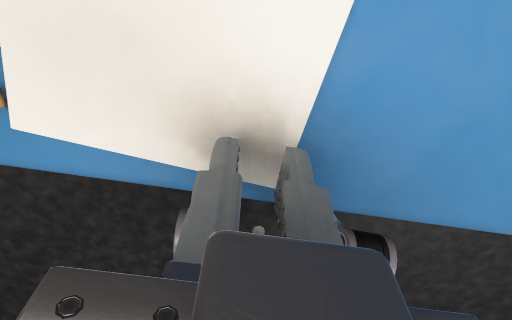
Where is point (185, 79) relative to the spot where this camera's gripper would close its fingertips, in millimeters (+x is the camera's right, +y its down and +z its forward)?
(-33, -40, -7)

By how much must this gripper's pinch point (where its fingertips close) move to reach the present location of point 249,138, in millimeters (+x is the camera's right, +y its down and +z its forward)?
(-4, -14, 8)

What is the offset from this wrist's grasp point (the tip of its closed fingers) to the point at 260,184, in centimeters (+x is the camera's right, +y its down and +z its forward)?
(0.2, 1.0, 2.3)

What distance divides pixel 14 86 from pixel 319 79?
140mm

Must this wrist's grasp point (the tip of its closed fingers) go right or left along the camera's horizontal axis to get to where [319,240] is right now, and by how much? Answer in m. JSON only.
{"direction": "right", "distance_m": 0.019}

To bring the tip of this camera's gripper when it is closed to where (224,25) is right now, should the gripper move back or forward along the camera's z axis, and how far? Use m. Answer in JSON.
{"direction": "back", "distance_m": 0.020}

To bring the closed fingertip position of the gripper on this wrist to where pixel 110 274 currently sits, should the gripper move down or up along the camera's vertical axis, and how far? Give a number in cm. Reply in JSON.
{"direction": "down", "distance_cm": 2.0}

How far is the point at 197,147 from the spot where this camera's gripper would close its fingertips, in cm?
3.4

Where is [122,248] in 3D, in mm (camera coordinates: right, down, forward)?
(-492, 326, 1229)

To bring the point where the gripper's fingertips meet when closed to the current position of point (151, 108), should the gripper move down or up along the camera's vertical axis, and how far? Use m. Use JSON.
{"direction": "up", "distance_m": 0.028}

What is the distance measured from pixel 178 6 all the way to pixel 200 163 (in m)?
0.075

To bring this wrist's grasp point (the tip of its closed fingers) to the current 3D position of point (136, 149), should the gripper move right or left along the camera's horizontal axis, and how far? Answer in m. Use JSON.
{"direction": "left", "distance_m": 0.062}

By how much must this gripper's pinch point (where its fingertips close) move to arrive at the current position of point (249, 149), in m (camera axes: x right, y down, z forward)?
(-0.004, -0.009, 0.011)

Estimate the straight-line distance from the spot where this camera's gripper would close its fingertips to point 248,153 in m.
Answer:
0.015

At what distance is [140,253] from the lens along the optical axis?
1.242 metres

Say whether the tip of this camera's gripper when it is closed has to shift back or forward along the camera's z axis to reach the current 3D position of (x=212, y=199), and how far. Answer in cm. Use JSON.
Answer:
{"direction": "back", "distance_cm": 4.8}

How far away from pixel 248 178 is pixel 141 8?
0.308 ft

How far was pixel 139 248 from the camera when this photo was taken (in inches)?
48.34

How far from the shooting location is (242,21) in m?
0.138

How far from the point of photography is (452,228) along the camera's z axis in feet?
3.818
